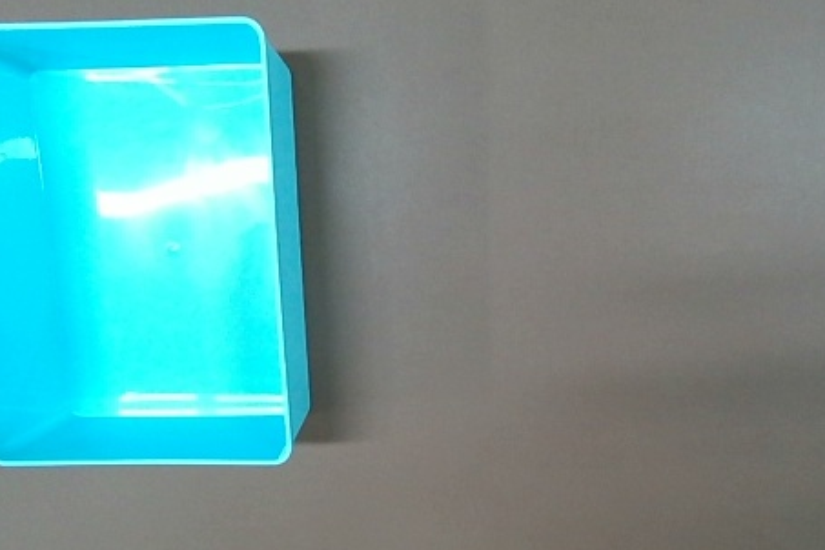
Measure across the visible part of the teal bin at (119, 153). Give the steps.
Physical size ~ 32.4 cm
Edges: (104, 22), (129, 462)
Apparent size = sqrt((129 - 104)**2 + (462 - 22)**2) = 441 px
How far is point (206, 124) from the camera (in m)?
0.586
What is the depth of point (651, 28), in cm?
56.3
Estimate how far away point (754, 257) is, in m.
0.596
